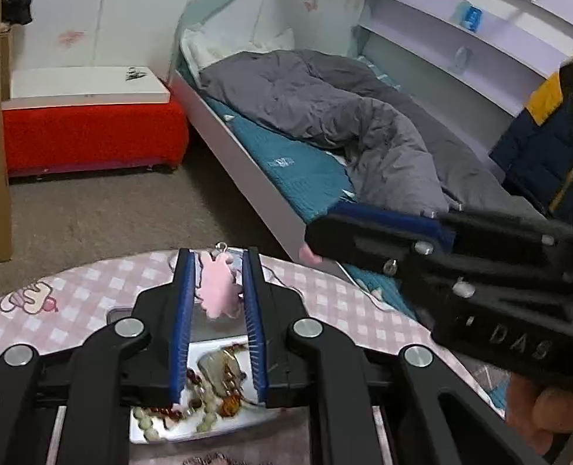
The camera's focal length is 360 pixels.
Depth-wise, the round counter at pixel (75,294) or the pale pink charm at pixel (217,289): which comes first? Tell me briefly.

The pale pink charm is closest.

Where along the depth axis is pixel (160,21), counting from the camera? Tell me briefly.

Somewhere near 134 centimetres.

I need the actual distance from the tray at pixel (157,432) to the pale pink charm at pixel (217,289), not the on-screen one. Tell me briefly.

17 centimetres

Please report the distance between the lens and the tray at pixel (157,432). Tell me briefly.

The depth is 22 centimetres.

I wonder if pixel (164,50) is further away from the camera than pixel (362,241).

yes

Is pixel (250,6) or pixel (206,401) the nearer one? Tell me briefly.

I'd say pixel (206,401).

